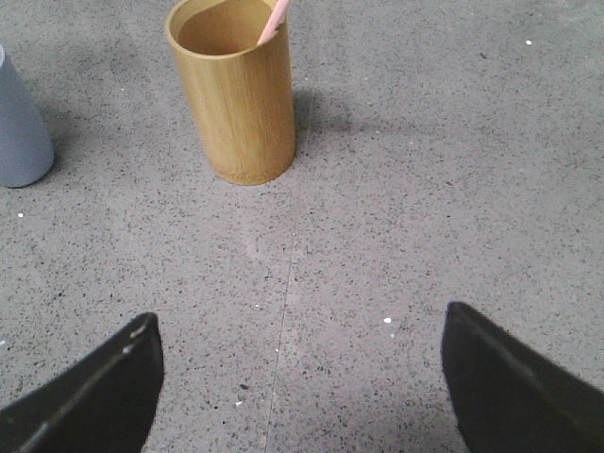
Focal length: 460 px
<question>Determine if the end effector, advanced 600 millimeters along its pointing direction, would still be short of the blue cup near (25, 145).</question>
<answer>No.</answer>
<question>Homework: in the wrist camera image, how far above or below the gripper axis is the bamboo cup near (236, 79)?</question>
<answer>A correction of 49 millimeters up.</answer>
<question>How far does the arm still need to advance before the fingertips are even with the bamboo cup near (236, 79)?</question>
<answer>It's 208 millimeters.</answer>
<question>Relative to the gripper, how far over to the left or right is the bamboo cup near (236, 79)?</question>
<answer>Estimate: 41 millimeters left.</answer>
<question>gripper has to go left to reach the blue cup near (25, 145)?</question>
<answer>Yes.</answer>
